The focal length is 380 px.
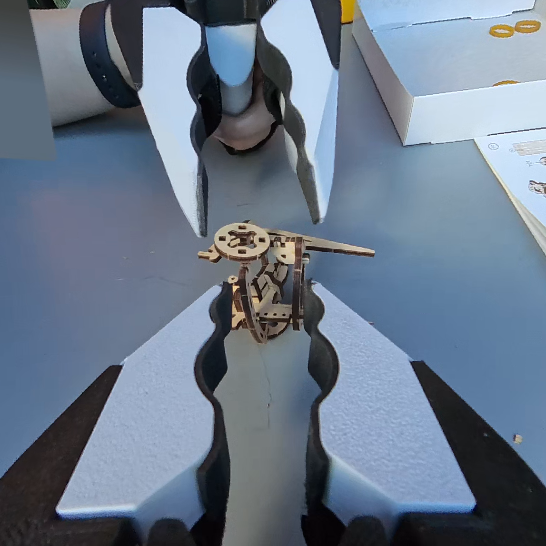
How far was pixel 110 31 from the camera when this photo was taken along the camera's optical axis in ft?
0.91

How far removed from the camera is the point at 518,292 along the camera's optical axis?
7.60 inches

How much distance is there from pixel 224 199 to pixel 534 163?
19.8 centimetres

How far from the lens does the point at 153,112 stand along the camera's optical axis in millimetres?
164

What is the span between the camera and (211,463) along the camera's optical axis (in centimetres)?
6.7

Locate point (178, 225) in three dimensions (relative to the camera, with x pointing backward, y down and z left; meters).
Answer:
(-0.249, -0.028, 0.060)

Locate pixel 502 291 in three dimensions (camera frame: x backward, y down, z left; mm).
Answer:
(-195, 11, -117)

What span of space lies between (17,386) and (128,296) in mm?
69

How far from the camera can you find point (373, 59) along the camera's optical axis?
329mm

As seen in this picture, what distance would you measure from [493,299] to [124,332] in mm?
189

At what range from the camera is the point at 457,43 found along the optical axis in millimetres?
365

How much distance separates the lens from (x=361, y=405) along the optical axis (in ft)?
0.26

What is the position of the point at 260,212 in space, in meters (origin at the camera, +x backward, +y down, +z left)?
(-0.250, -0.036, 0.008)

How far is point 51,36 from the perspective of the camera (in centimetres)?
29.0

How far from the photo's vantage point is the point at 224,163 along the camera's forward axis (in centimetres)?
28.5
